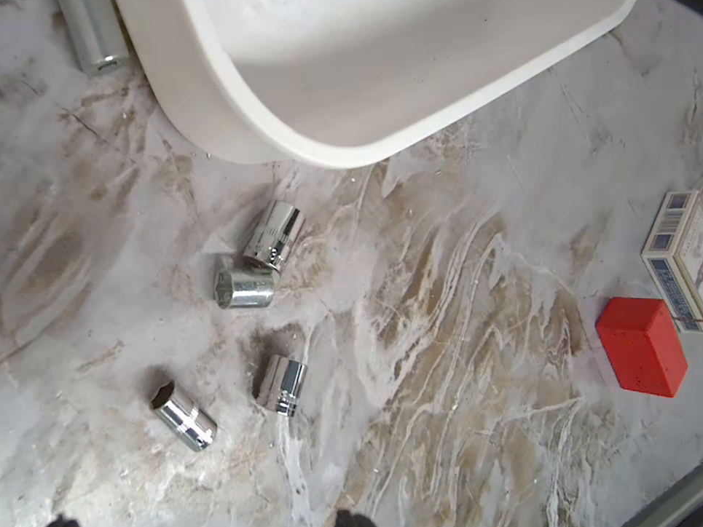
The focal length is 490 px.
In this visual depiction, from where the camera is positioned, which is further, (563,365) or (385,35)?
(563,365)

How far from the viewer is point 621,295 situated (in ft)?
1.33

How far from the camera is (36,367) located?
0.473ft

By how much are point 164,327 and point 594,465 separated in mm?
326

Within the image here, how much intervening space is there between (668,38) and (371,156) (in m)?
0.39

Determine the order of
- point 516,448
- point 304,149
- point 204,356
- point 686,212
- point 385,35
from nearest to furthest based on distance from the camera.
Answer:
point 304,149 < point 204,356 < point 385,35 < point 516,448 < point 686,212

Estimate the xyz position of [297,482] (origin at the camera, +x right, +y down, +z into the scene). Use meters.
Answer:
(-0.025, 0.091, 0.221)

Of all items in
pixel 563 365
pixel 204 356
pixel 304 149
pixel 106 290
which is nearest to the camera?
pixel 304 149

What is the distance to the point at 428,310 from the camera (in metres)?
0.28

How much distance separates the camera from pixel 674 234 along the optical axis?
42.1 cm

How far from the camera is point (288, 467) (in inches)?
8.55

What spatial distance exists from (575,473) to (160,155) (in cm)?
33.3

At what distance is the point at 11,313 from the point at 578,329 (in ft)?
1.12

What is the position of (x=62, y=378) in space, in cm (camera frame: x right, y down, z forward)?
(-9.9, 3.8, 15.0)

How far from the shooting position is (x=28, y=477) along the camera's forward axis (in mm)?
143

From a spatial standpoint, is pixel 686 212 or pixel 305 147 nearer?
pixel 305 147

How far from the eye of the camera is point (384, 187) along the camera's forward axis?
0.25 meters

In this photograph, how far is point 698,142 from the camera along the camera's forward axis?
18.97 inches

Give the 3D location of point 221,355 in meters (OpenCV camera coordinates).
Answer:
(-0.053, 0.035, 0.193)

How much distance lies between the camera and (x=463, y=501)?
29.8cm

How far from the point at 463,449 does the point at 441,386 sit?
0.04m

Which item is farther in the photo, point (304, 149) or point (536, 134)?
point (536, 134)

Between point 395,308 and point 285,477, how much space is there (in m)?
0.09
